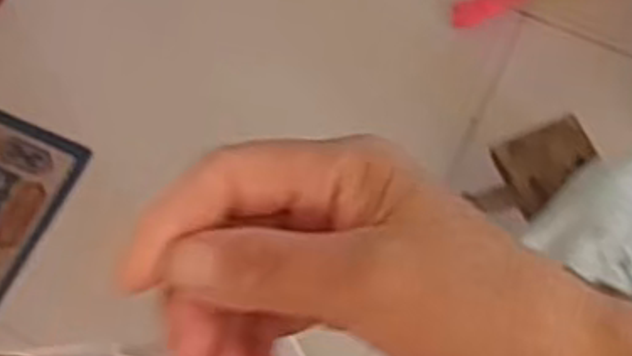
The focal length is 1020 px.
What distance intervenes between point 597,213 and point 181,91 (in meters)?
0.862

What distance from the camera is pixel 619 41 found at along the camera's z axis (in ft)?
5.434

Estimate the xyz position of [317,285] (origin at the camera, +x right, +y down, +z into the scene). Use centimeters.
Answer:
(0.0, 2.9, 27.3)

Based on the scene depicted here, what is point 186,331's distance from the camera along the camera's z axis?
11.18 inches

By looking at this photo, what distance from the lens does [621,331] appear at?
28.0cm

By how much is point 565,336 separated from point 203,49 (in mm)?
1602

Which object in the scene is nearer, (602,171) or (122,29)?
(602,171)

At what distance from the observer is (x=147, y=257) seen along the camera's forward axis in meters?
0.278

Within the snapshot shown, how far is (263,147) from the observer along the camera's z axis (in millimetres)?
293

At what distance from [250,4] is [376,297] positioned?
1575 mm

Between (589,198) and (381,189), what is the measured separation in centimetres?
101.5

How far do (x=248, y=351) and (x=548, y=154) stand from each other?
41.87 inches

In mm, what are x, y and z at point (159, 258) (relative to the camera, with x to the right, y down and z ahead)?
(-43, 22, 281)

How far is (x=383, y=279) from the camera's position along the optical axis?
0.271 meters

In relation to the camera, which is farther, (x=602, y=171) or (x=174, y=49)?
(x=174, y=49)

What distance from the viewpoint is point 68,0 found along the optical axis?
5.615 ft

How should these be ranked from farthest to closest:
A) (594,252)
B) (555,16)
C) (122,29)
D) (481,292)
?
(122,29) > (555,16) > (594,252) > (481,292)

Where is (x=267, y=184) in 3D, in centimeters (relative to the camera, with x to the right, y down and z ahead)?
(-1.4, 0.2, 29.1)

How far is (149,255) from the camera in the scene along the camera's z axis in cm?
27.8

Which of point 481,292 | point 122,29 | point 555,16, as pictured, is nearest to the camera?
point 481,292

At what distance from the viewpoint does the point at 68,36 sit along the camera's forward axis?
1.736 meters

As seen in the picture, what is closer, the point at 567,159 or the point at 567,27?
the point at 567,159

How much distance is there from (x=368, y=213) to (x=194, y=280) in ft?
0.170
